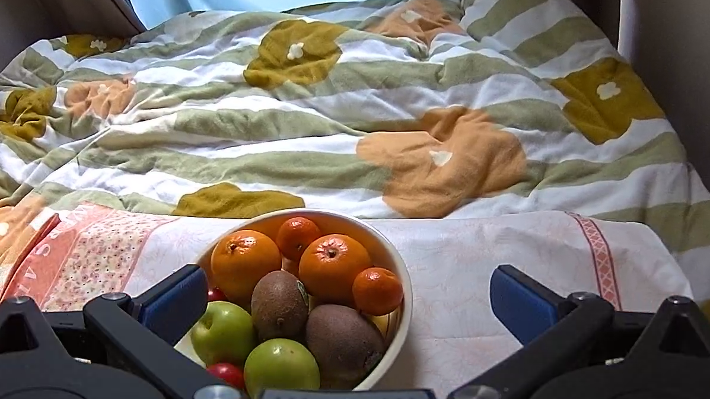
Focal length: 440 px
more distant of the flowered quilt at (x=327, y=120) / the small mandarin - The flowered quilt.
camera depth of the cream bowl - 13 in.
